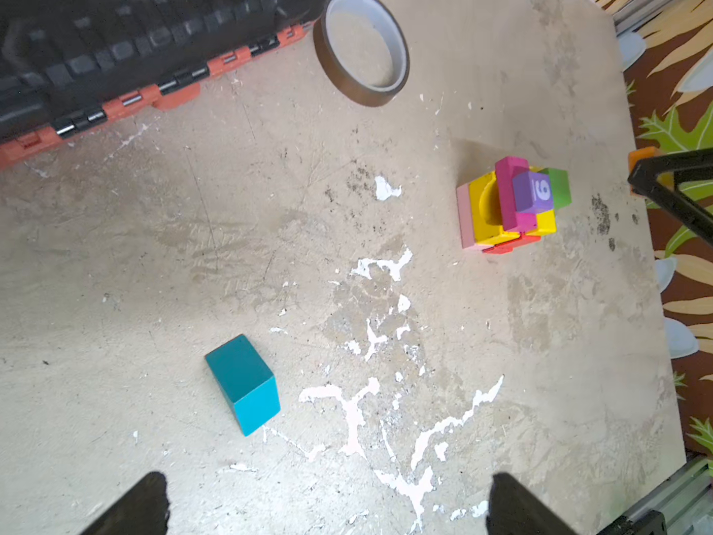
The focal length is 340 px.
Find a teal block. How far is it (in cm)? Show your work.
Pixel: (245, 384)
Edge pixels: (226, 342), (267, 422)
Size in the image = √((267 - 226)² + (422 - 342)²) = 90 px
True size ≈ 5.7 cm
Depth = focal length · true size / size in the image = 340 · 5.7 / 90 = 21.5 cm
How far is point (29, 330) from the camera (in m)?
0.185
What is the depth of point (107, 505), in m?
0.193
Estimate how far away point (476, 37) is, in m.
0.400
